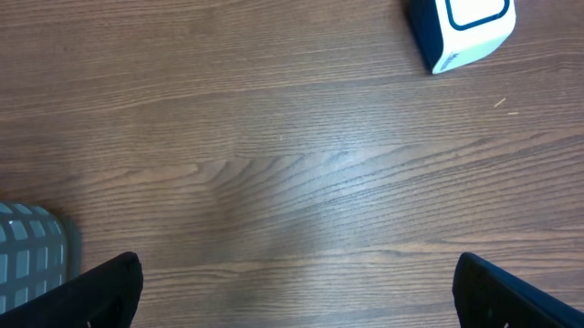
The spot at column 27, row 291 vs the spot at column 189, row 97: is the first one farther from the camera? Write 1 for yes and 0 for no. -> 0
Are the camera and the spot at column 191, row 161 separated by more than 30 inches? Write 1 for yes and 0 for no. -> 0
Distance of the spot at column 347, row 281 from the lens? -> It's about 13.8 inches away.
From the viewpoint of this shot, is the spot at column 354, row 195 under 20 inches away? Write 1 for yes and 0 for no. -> 1
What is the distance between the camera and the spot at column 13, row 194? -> Its depth is about 14.2 inches.
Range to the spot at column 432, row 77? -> About 15.1 inches from the camera.
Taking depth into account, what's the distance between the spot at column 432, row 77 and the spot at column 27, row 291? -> I get 19.3 inches.
